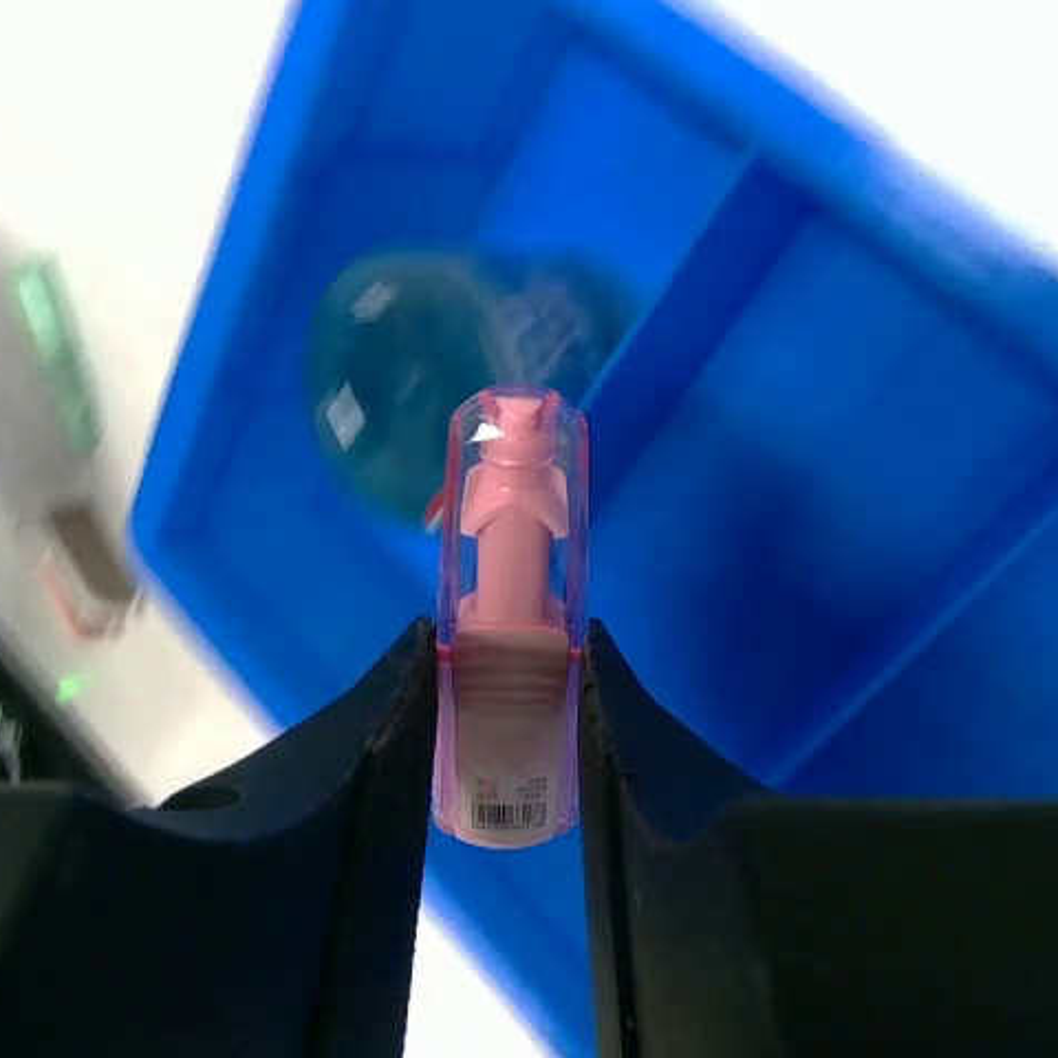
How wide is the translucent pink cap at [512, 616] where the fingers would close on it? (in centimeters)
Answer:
2.4
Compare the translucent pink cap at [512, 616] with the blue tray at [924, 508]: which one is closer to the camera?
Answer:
translucent pink cap
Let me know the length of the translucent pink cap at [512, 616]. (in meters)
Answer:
0.078
